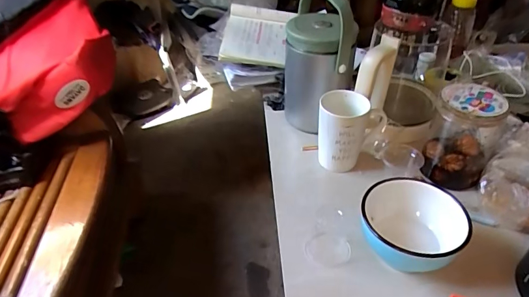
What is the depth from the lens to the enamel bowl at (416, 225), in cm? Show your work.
Edge pixels: (361, 225), (472, 225)
Real size across the view ≈ 15.5 cm
Size in pixels = 472 − 361 = 111 px
Focal length ≈ 400 px
Depth = focal length × real size ÷ size in pixels = 400 × 15.5 ÷ 111 = 55.9 cm
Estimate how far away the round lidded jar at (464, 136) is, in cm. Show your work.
Edge pixels: (482, 84), (447, 189)
Real size across the view ≈ 18.2 cm
Size in pixels = √((482 − 447)² + (189 − 84)²) = 111 px
Depth = focal length × real size ÷ size in pixels = 400 × 18.2 ÷ 111 = 65.6 cm
